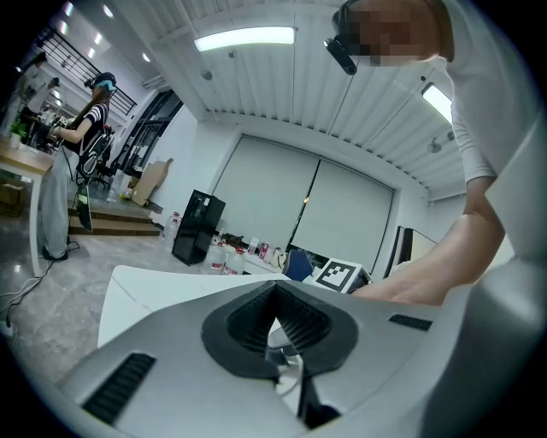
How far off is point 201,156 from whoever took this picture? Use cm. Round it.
239

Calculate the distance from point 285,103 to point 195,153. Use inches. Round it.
82

